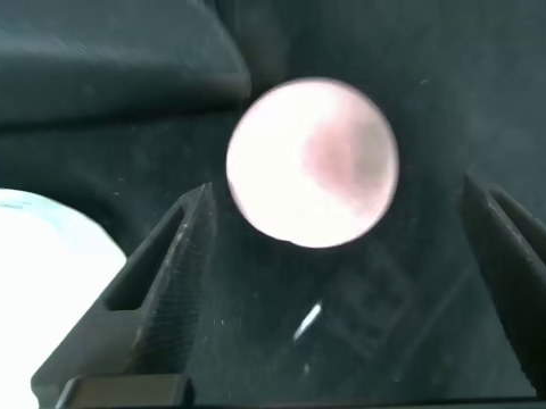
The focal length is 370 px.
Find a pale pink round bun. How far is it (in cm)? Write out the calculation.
Pixel: (312, 148)
Edges: (226, 163), (397, 163)
Span in pixels = 397 - 226 = 171 px
Real span ≈ 6.4 cm
Depth = focal length × real span / span in pixels = 370 × 6.4 / 171 = 13.8 cm
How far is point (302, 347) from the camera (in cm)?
17.8
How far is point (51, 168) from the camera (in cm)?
13.3
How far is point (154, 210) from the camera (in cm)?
14.8
